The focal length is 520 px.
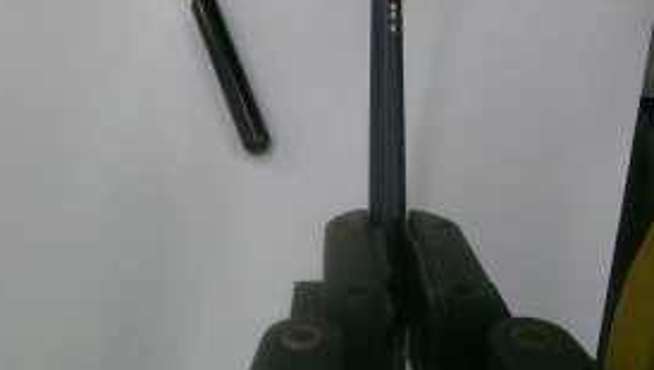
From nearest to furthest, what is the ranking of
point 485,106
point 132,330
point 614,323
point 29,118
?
point 132,330 < point 29,118 < point 485,106 < point 614,323

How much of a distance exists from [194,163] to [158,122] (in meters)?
0.024

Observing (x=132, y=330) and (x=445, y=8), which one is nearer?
(x=132, y=330)

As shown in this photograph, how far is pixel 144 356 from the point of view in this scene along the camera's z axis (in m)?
0.184

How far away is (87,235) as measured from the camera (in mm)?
198

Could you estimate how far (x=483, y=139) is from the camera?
0.229 m

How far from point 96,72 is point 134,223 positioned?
6.9 cm

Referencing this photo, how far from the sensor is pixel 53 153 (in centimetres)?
20.9

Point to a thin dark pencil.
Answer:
[383, 79]

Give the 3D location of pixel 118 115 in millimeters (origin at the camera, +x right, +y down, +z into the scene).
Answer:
(-86, -28, 217)

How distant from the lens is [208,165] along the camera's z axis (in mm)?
213

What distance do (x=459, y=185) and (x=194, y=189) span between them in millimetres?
110

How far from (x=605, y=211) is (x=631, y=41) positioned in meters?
0.094

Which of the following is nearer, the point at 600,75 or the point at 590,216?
the point at 590,216

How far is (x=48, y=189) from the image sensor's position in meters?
0.204

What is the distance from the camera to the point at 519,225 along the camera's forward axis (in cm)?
21.6

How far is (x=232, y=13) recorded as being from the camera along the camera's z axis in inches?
9.47

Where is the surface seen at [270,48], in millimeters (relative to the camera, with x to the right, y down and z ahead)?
(-25, -60, 236)
